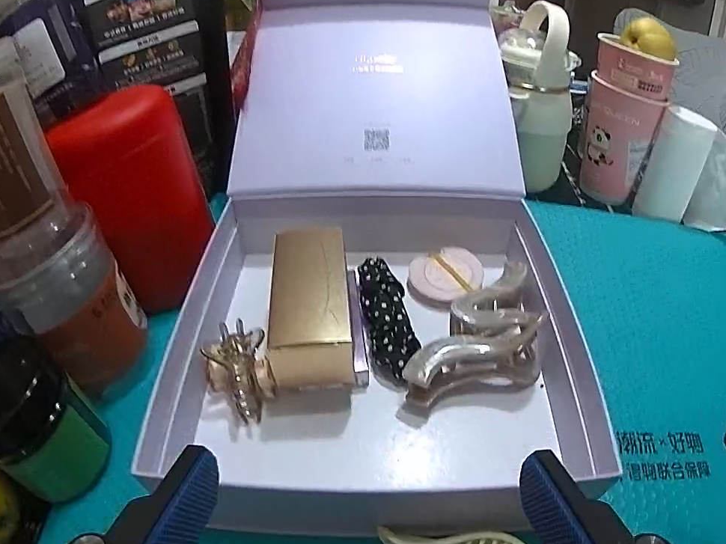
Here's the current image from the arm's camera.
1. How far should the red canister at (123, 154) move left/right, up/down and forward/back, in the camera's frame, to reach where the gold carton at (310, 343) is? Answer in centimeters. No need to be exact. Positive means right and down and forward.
[12, 11, -1]
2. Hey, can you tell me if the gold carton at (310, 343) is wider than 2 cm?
Yes.
